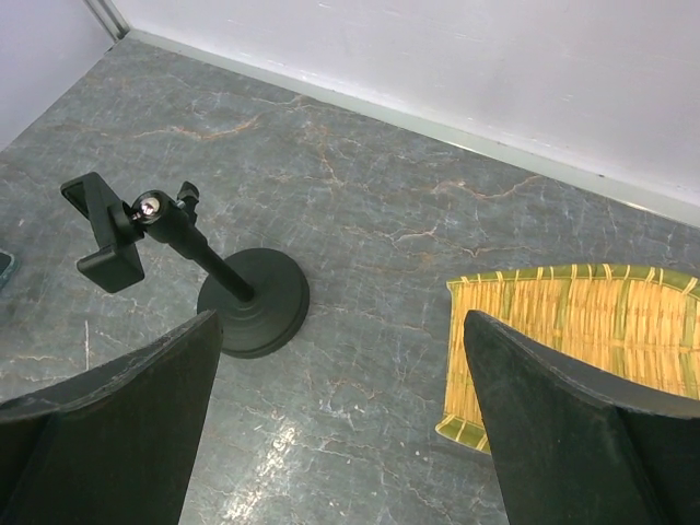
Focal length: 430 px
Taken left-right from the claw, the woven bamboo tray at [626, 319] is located 8.8 inches right.
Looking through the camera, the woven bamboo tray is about 13.3 inches away.
